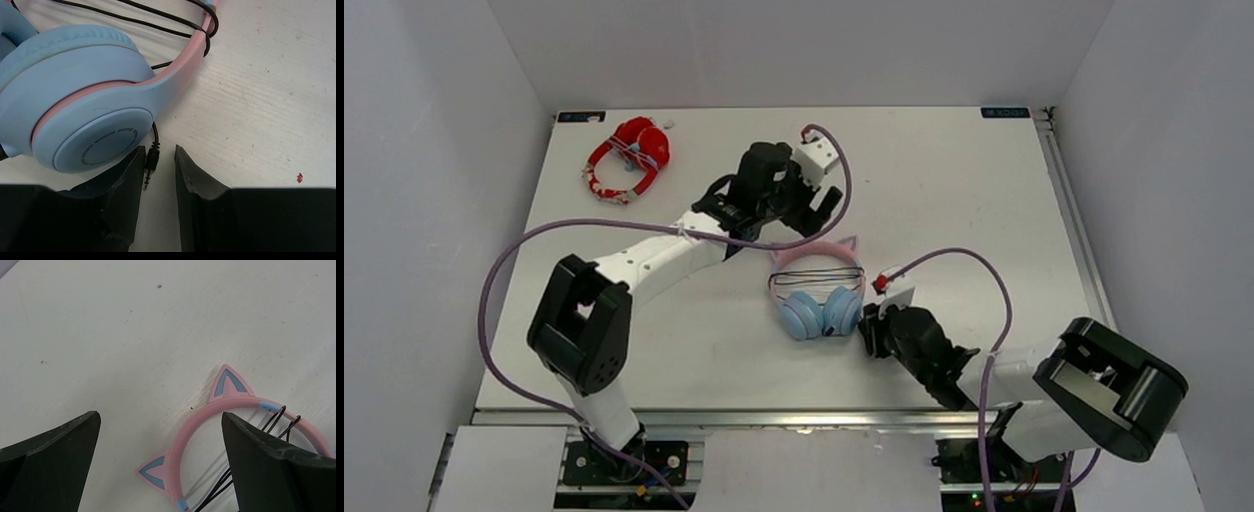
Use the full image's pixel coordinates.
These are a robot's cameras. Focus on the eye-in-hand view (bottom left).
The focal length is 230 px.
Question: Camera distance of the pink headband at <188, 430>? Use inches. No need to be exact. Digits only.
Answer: 10

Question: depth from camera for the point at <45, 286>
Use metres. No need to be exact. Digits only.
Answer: 0.36

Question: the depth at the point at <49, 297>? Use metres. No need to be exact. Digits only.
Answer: 0.35

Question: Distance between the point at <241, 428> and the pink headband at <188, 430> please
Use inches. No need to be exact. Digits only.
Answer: 6

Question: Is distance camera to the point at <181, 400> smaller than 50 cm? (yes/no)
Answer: yes

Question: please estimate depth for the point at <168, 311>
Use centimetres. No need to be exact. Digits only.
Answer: 32

